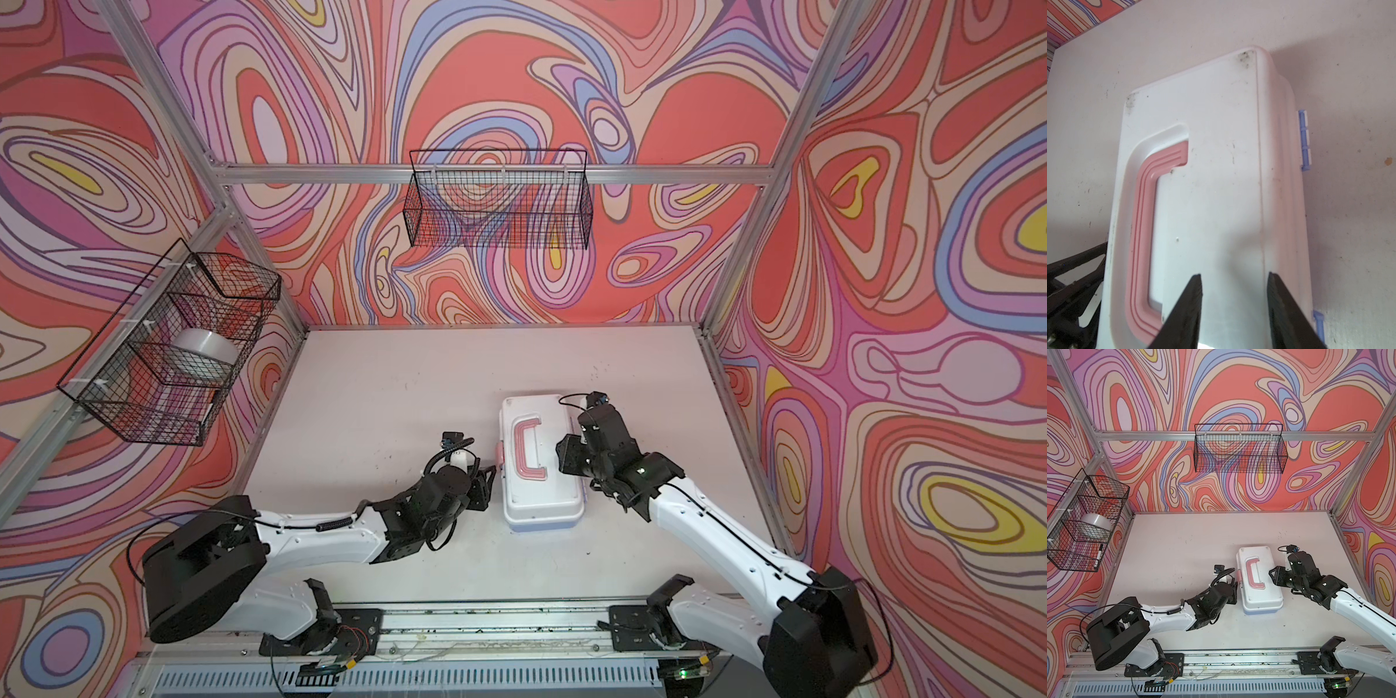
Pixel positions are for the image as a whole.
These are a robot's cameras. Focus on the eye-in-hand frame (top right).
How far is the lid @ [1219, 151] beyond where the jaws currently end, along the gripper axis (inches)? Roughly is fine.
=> 2
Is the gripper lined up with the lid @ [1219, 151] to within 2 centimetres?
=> No.
